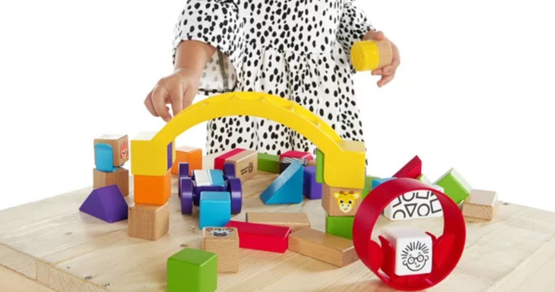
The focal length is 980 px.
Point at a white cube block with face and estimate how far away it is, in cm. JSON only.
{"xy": [410, 249], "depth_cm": 91.9}
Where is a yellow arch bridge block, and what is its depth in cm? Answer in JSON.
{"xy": [262, 107], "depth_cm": 100.7}
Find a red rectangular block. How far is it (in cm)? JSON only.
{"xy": [262, 236], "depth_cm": 100.0}
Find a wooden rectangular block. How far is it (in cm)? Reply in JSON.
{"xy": [323, 247], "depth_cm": 97.8}
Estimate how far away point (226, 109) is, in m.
1.012
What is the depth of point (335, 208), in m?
1.011
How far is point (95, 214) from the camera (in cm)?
108.7
